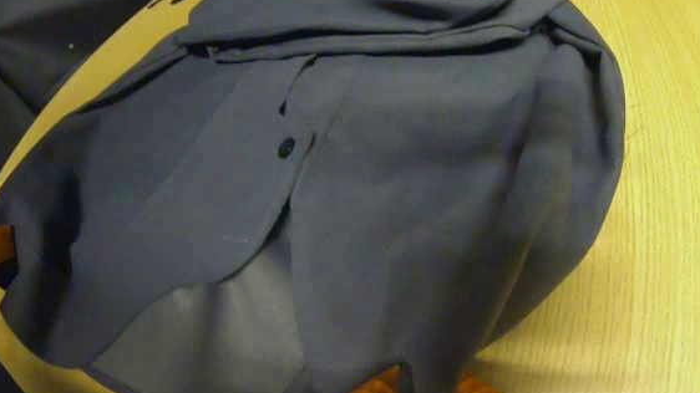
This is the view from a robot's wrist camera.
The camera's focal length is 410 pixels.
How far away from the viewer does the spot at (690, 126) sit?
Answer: roughly 17.0cm
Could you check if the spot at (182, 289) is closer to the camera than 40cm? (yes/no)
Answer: yes
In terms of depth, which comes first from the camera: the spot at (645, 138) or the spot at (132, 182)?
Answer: the spot at (645, 138)
